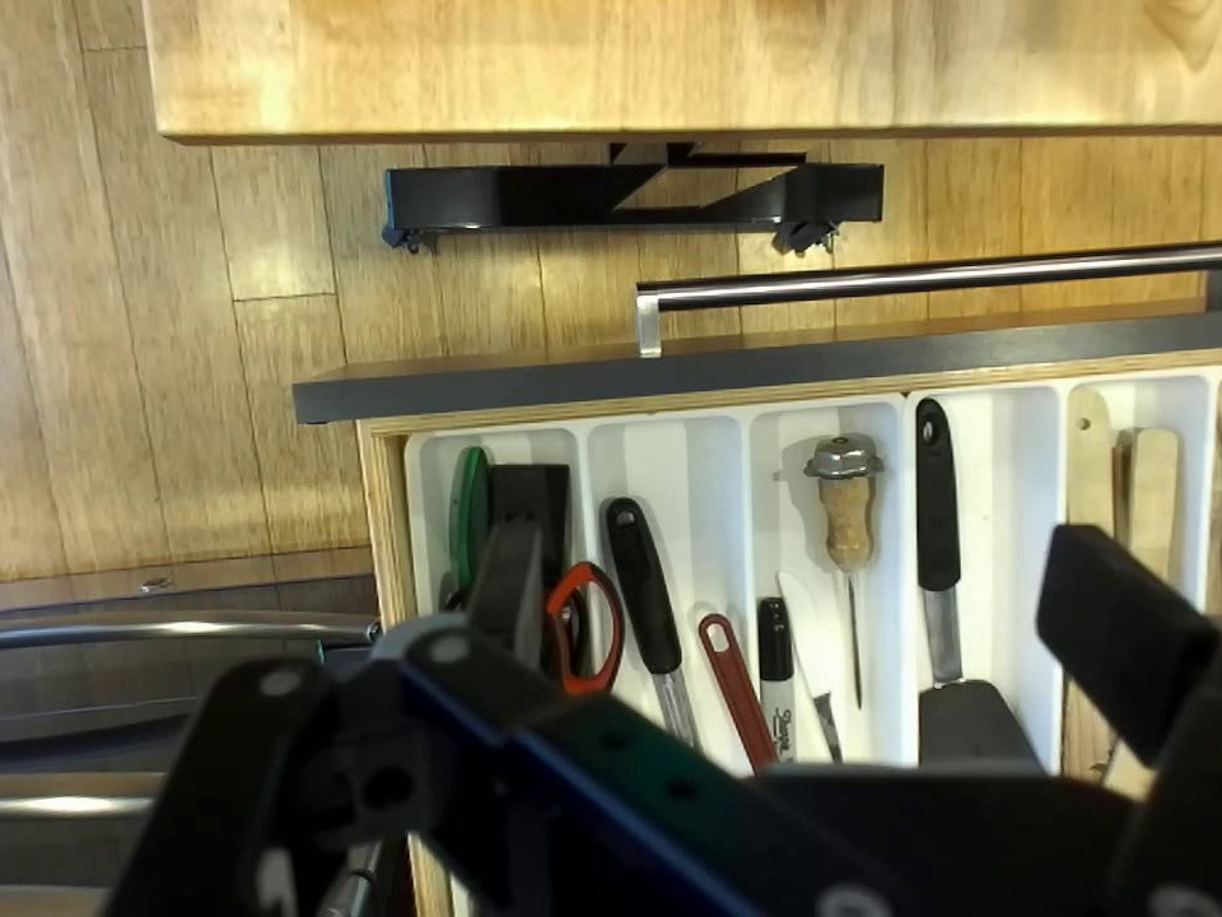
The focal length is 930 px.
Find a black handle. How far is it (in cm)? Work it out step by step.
Pixel: (635, 558)
Edges: (620, 498), (663, 673)
Size in the image = sqrt((663 - 620)^2 + (673 - 498)^2) = 180 px
True size ≈ 11.2 cm
Distance from the camera = focal length * true size / size in the image = 930 * 11.2 / 180 = 57.9 cm
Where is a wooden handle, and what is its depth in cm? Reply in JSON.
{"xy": [844, 494], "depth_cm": 55.1}
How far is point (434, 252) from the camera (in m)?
1.311
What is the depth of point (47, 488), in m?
1.314
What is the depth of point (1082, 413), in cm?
54.5
